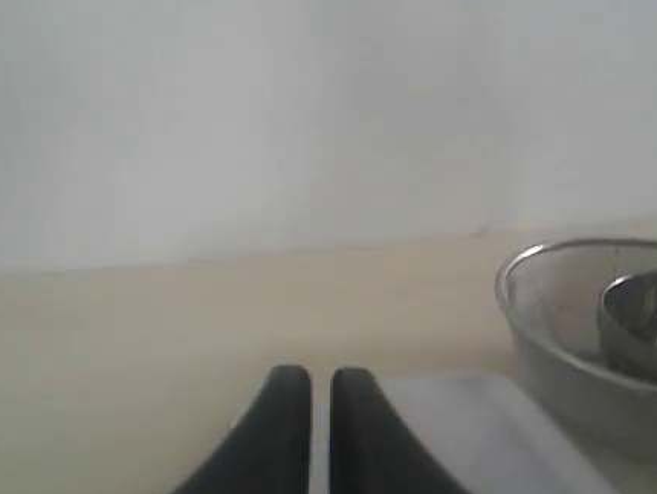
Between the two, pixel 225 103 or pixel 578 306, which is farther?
pixel 225 103

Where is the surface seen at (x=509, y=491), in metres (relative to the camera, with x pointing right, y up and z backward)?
(0.101, -0.137, -0.423)

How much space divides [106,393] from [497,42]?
1.483 feet

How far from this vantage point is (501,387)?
52.2 centimetres

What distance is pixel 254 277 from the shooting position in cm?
70.0

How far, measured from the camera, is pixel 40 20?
1.931 feet

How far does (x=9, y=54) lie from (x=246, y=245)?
259 mm

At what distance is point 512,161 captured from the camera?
2.446 ft

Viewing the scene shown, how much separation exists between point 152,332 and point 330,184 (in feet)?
0.724

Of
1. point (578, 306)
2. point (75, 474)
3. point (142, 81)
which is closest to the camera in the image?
point (75, 474)

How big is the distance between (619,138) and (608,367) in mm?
360

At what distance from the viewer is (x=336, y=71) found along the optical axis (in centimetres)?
66.3

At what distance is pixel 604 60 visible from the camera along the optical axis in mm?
720

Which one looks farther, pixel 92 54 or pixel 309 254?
pixel 309 254

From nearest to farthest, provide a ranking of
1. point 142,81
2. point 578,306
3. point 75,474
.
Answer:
point 75,474, point 578,306, point 142,81

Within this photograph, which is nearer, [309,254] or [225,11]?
[225,11]

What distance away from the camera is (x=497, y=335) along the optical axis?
59.3 cm

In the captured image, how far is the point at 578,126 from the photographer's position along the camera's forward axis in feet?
2.443

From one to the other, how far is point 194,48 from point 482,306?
12.73 inches

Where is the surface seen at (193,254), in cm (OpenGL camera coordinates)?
(-12.8, -0.7, -71.2)

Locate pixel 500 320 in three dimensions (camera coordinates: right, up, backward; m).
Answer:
(0.141, -0.060, -0.614)

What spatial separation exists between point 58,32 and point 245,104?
15.8 cm

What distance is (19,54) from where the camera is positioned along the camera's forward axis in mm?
597
